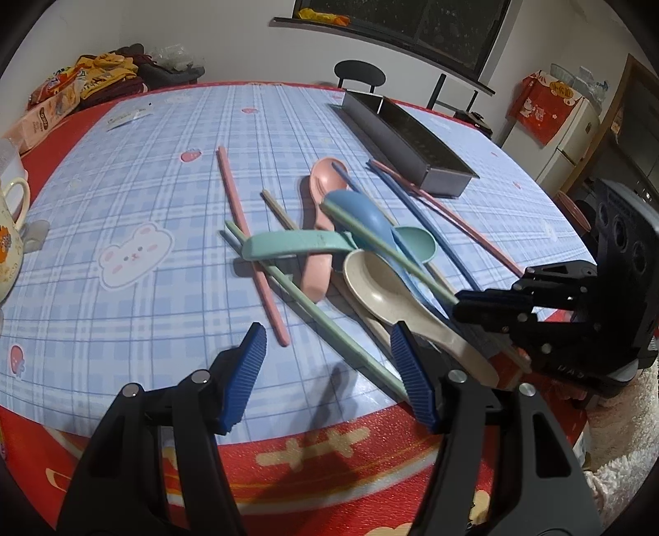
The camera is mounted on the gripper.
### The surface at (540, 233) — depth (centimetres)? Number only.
33.2

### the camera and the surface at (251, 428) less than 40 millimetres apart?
No

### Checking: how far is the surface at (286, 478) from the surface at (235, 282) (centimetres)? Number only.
12.3

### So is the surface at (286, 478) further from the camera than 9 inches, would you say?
No

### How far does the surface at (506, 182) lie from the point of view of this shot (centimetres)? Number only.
42.5

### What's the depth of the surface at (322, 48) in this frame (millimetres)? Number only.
930

